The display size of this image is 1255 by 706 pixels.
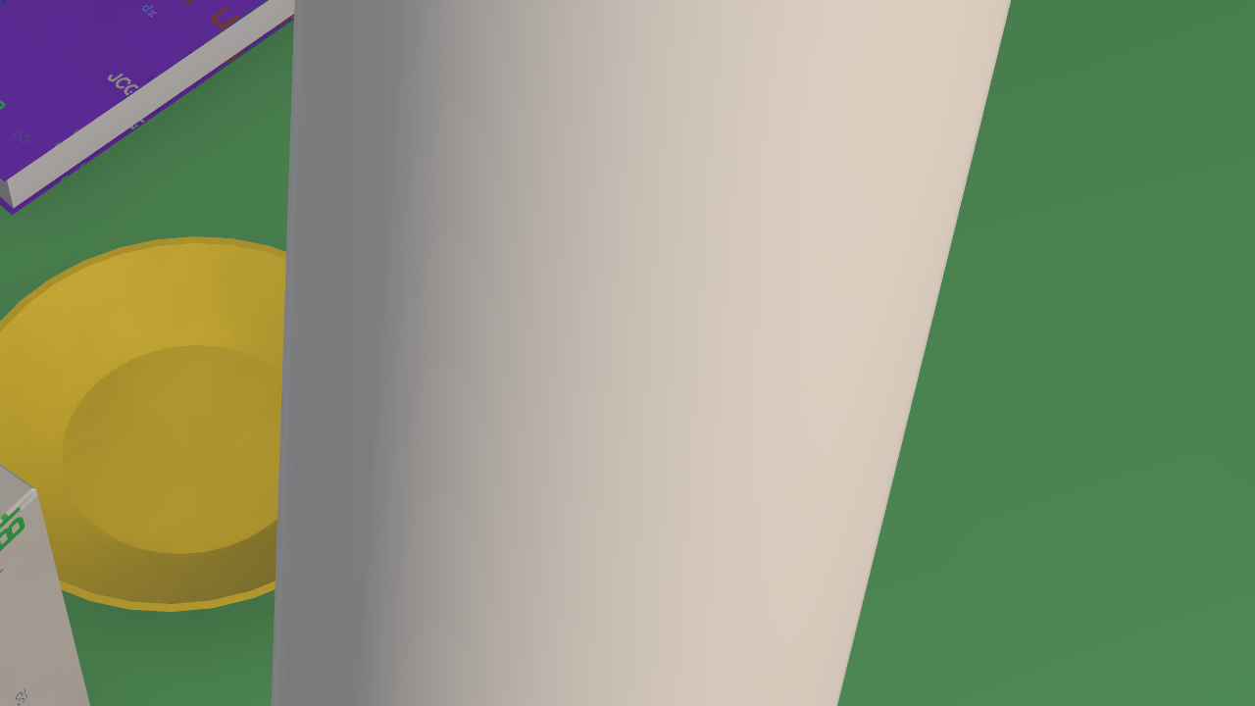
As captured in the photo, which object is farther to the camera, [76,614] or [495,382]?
[76,614]

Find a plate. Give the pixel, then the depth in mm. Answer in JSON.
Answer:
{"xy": [152, 420], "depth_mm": 1017}

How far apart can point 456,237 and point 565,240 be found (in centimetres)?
1.4

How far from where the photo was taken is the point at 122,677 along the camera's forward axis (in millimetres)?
961

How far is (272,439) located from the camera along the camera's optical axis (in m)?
1.013

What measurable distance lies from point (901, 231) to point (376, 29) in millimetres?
65

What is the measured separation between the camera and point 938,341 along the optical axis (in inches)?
41.39

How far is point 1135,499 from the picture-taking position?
1014 millimetres

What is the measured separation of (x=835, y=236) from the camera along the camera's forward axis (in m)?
0.323

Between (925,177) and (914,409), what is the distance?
70.8cm

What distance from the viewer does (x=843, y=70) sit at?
0.305 meters

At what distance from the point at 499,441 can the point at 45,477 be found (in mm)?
683

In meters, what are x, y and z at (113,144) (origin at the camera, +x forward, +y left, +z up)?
(1.095, 0.194, 0.079)

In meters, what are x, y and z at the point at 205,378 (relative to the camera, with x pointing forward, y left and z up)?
(1.028, 0.150, -0.009)

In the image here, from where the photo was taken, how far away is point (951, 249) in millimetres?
1077

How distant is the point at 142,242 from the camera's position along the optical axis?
1.038 meters

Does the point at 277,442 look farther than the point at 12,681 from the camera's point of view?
Yes

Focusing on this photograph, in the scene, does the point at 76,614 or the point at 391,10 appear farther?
the point at 76,614
